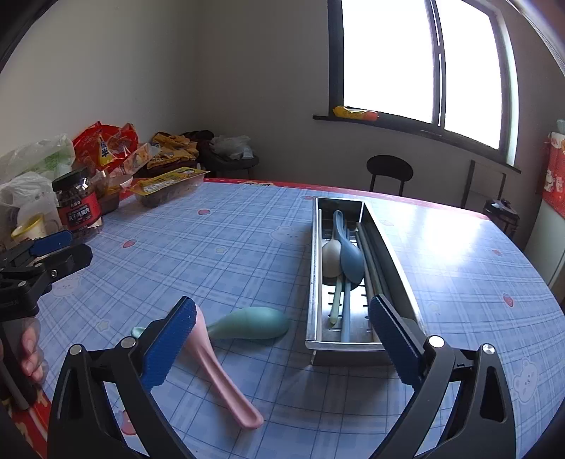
| the surface at (392, 142) or the surface at (101, 242) in front | The surface at (101, 242). |
| measured depth of the surface at (278, 177) | 130 centimeters. |
| depth at the surface at (283, 358) | 16 centimeters. |
| 3D distance between the surface at (278, 177) and the surface at (343, 236) | 106 centimeters. |
| spatial distance the surface at (392, 142) to the surface at (284, 91) | 68 centimeters. |
